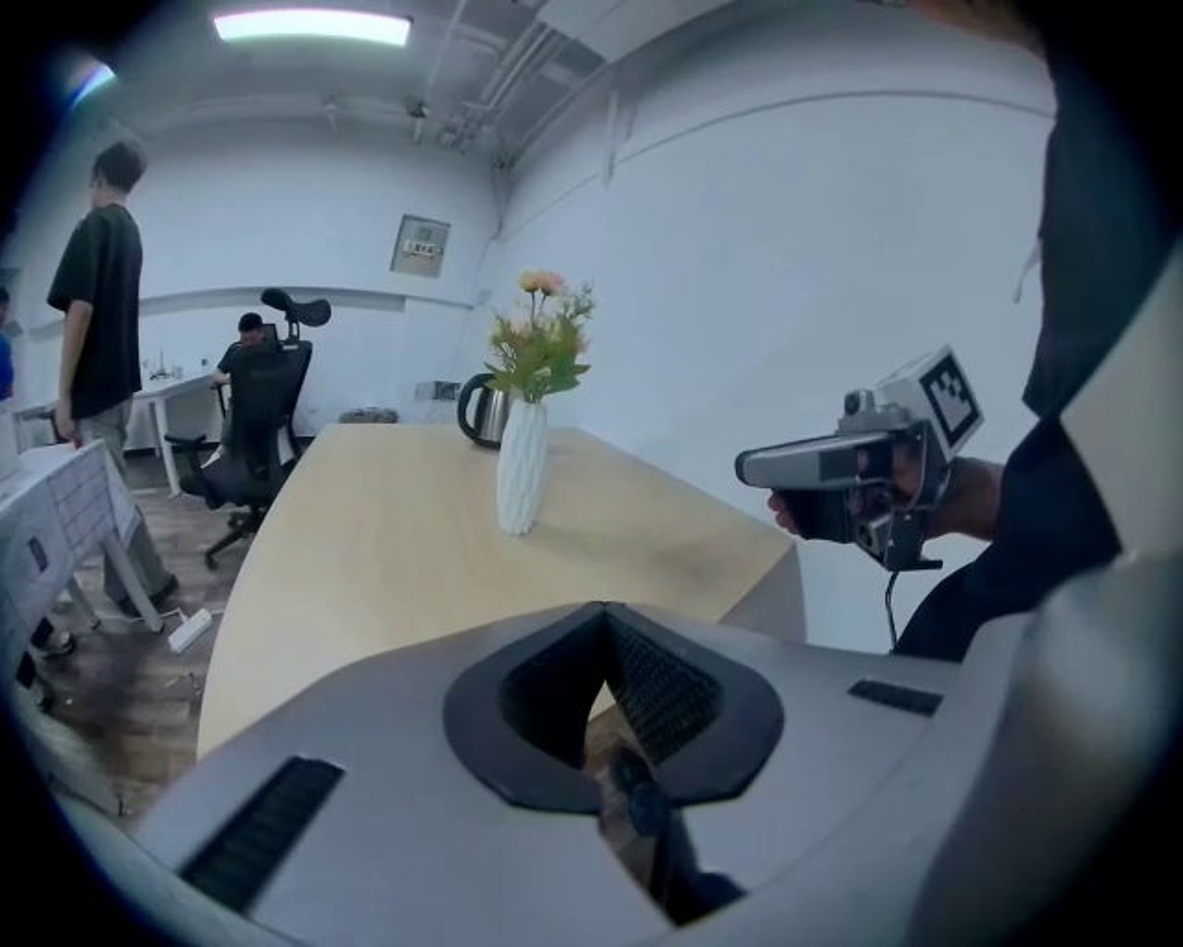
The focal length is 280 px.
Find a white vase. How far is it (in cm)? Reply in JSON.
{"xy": [524, 442], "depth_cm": 37.2}
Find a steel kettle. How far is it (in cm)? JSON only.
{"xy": [487, 430], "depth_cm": 77.0}
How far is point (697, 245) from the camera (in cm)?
73.8
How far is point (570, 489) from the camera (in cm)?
63.3
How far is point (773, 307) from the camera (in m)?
0.604
